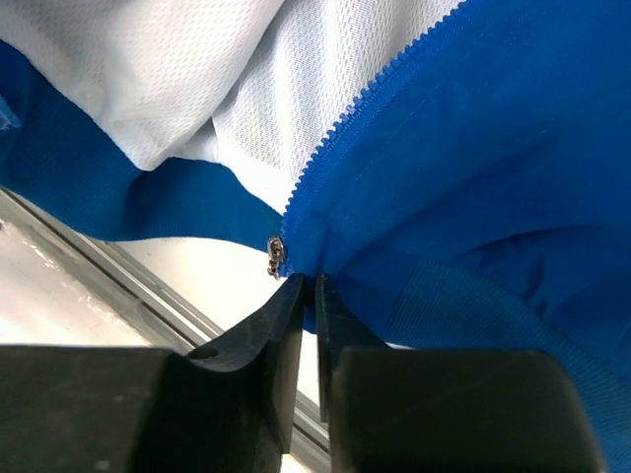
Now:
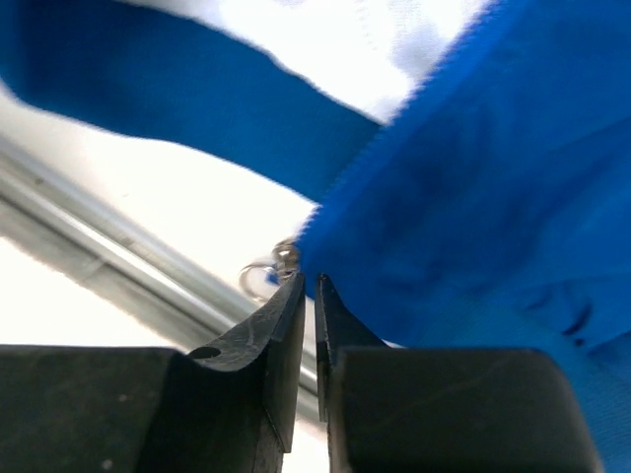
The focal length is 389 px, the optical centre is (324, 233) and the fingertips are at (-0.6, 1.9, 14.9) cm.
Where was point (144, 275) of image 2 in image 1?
[165, 312]
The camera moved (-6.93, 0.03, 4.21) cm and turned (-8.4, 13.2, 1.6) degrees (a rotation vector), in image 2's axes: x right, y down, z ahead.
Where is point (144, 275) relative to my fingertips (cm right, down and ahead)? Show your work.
Match in image 1: (165, 312)
Lens distortion: small
Without the rotation = (165, 312) rotated by (8.4, -13.2, -1.6) degrees = (54, 266)
Parallax in x = 54 - 144 = -90 px
Pixels from centre = 54 - 324 = -270 px
Depth = (focal length * move right - pixels from centre * move ahead) / parallax = (389 * (-6.93) - (-270) * 4.21) / (-90) = (-2695.77 - (-1136.7)) / (-90) = -1559.07 / (-90) = 17.3 cm
Right of the camera = (x - centre x) * depth / focal length = (144 - 324) * 17.3 / 389 = -8.0 cm
Down from the camera = (y - centre y) * depth / focal length = (275 - 233) * 17.3 / 389 = 1.9 cm
Offset = (right, down, depth) - fingertips = (-8.0, 1.9, 17.3) - (-0.6, 1.9, 14.9) = (-7.4, 0.0, 2.4) cm
Would the fingertips close on that exact spot? no
